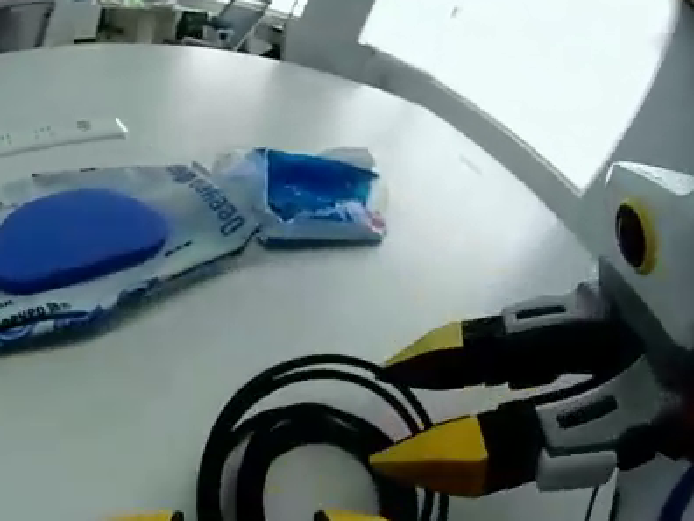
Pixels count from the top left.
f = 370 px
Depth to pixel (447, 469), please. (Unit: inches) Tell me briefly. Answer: From the lens, pixel (447, 469) is about 4.4 inches away.
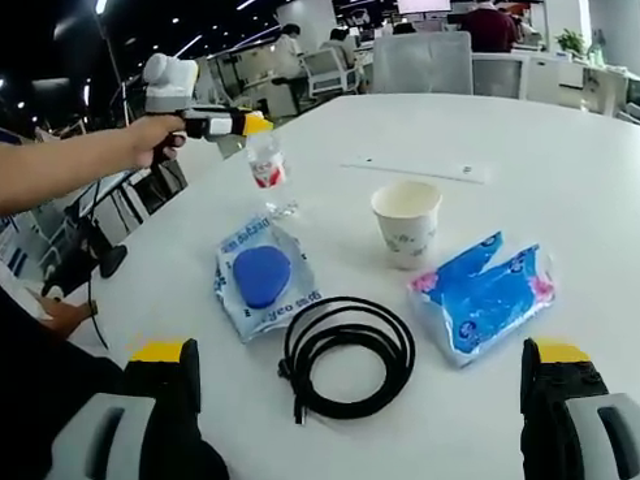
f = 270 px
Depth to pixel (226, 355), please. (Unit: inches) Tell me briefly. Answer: From the lens, pixel (226, 355) is about 11.5 inches away.
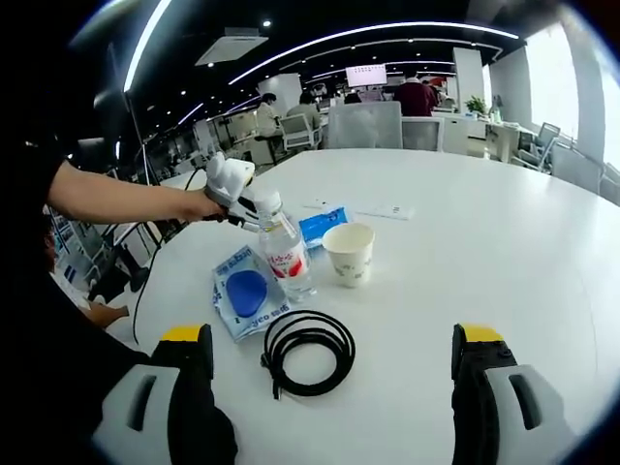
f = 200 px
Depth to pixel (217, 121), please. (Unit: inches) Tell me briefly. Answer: From the lens, pixel (217, 121) is about 193.6 inches away.
